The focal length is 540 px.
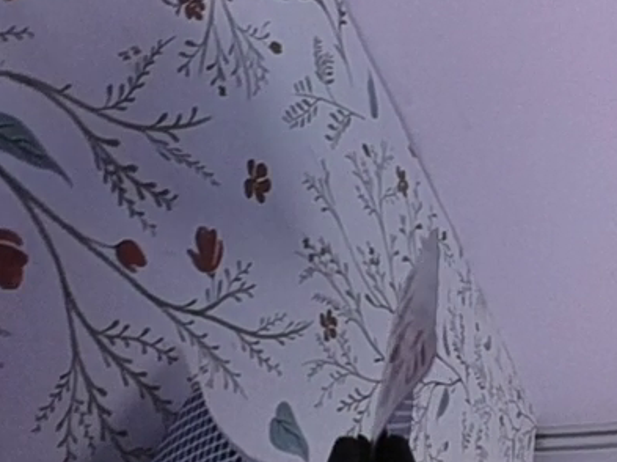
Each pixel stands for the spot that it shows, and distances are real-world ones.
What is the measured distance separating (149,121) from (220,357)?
7.9 cm

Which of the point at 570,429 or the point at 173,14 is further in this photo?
the point at 570,429

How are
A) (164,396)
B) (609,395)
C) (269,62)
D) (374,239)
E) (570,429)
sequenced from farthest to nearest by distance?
(570,429), (609,395), (374,239), (269,62), (164,396)

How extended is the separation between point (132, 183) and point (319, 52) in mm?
139

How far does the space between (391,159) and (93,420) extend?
0.770 ft

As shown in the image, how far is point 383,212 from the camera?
11.75 inches

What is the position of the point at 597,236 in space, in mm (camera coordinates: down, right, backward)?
(7, 220, -368)

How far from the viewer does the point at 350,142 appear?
27.2 cm

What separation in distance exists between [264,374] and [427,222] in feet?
0.65

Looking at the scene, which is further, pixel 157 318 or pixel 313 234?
pixel 313 234

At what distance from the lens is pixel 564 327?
18.60 inches

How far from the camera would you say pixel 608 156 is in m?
0.31

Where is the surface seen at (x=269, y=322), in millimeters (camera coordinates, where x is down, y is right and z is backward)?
(34, -15, -199)

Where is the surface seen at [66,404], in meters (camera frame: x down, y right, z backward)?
(0.044, -0.062, -0.123)

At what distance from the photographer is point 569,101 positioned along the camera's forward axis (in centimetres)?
28.9

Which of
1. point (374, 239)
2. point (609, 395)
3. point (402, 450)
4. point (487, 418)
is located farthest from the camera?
point (609, 395)

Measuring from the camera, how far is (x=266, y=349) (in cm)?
19.6

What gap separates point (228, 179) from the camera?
189mm

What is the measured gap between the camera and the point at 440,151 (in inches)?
13.82

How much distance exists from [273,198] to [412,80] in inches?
5.93

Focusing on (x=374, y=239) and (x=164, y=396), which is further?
(x=374, y=239)

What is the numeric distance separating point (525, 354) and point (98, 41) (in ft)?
1.70

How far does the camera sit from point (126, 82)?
15.1 centimetres
